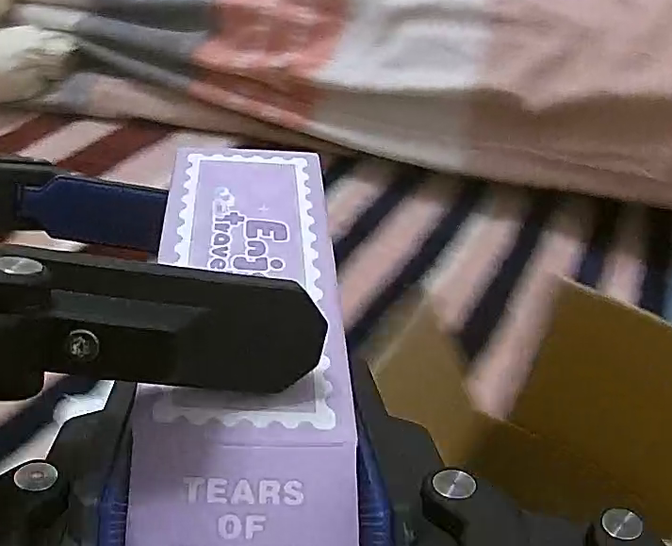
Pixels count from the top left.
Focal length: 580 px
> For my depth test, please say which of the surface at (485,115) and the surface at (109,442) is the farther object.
The surface at (485,115) is further.
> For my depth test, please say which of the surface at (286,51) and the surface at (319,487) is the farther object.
The surface at (286,51) is further.
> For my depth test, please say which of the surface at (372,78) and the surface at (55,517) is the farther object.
The surface at (372,78) is further.
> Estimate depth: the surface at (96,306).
Roughly 2.8 in from the viewpoint.
